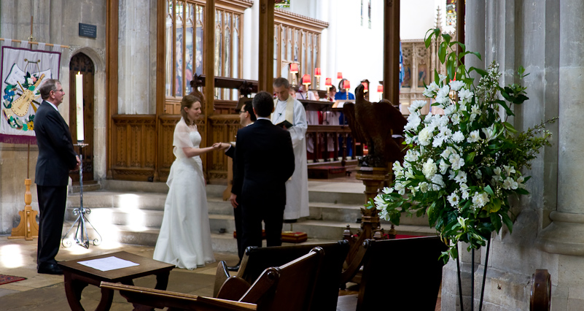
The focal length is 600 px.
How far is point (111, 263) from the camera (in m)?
3.36
